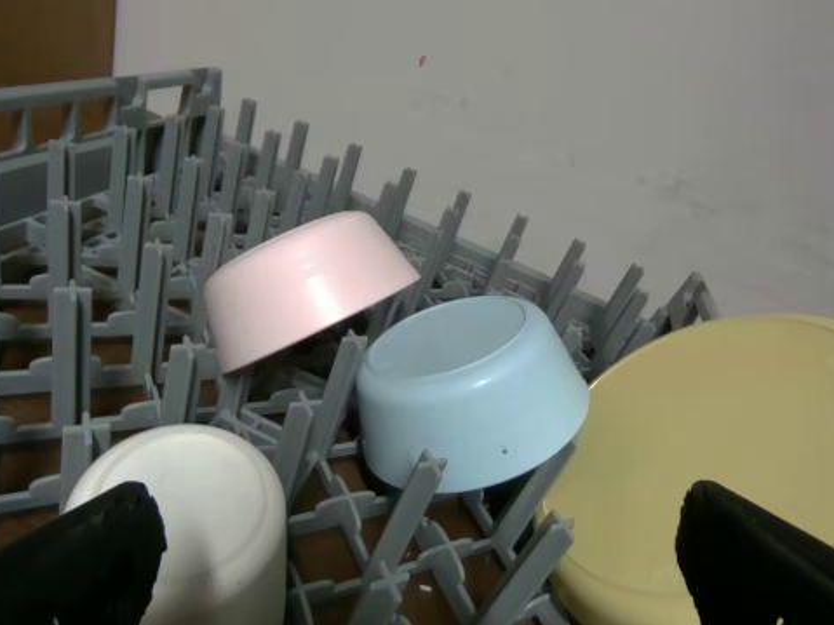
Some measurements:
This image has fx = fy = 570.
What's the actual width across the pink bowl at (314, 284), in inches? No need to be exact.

It measures about 2 inches.

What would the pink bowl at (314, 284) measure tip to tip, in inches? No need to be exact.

It's 4 inches long.

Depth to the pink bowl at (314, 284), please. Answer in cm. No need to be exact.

Looks like 26 centimeters.

